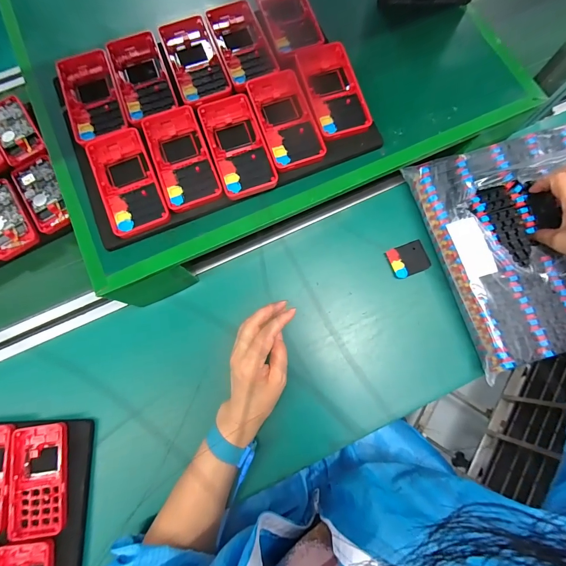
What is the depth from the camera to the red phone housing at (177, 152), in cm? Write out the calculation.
Opposite edges: (165, 111), (199, 206)
Actual span across the view ≈ 11.7 cm
Span in the image = √((199 - 165)² + (206 - 111)²) = 101 px
Focal length ≈ 310 px
Distance from the camera = focal length · actual span / span in the image = 310 · 11.7 / 101 = 35.9 cm
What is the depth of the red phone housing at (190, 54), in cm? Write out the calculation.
Opposite edges: (181, 19), (210, 100)
Actual span across the view ≈ 10.8 cm
Span in the image = √((210 - 181)² + (100 - 19)²) = 86 px
Distance from the camera = focal length · actual span / span in the image = 310 · 10.8 / 86 = 38.9 cm
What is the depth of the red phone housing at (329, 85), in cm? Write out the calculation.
Opposite edges: (315, 45), (350, 135)
Actual span across the view ≈ 11.7 cm
Span in the image = √((350 - 315)² + (135 - 45)²) = 97 px
Distance from the camera = focal length · actual span / span in the image = 310 · 11.7 / 97 = 37.4 cm
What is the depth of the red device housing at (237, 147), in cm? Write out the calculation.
Opposite edges: (220, 98), (254, 195)
Actual span across the view ≈ 11.9 cm
Span in the image = √((254 - 220)² + (195 - 98)²) = 103 px
Distance from the camera = focal length · actual span / span in the image = 310 · 11.9 / 103 = 35.8 cm
